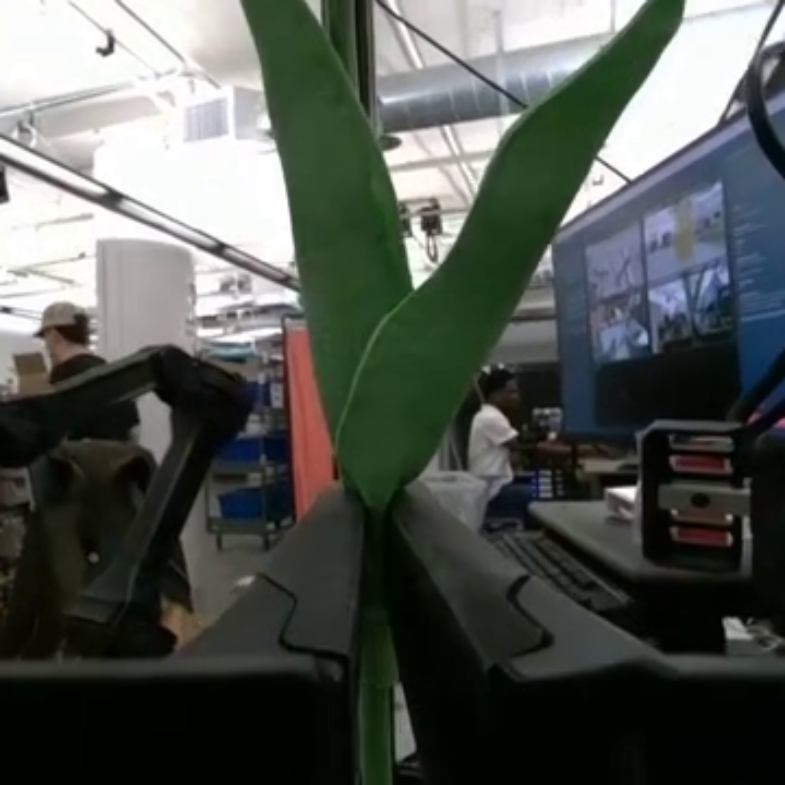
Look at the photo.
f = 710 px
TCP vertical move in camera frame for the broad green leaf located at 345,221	Up
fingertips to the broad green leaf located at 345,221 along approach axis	2.0cm
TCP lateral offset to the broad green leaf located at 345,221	Left by 0.4cm
